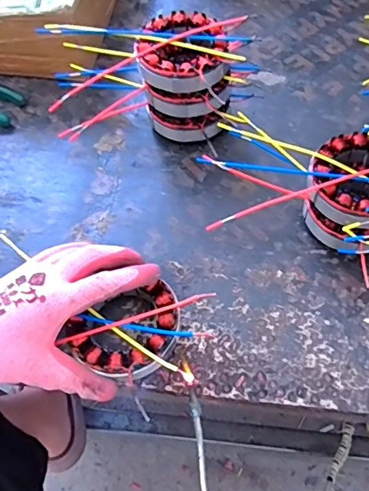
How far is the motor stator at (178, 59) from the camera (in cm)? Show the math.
Opposite edges: (138, 65), (227, 66)
Physical span ~ 8.3 cm
Span in the image = sqrt((227 - 138)**2 + (66 - 65)**2) = 89 px
Focal length ~ 470 px
Depth = focal length * physical span / span in the image = 470 * 8.3 / 89 = 43.8 cm
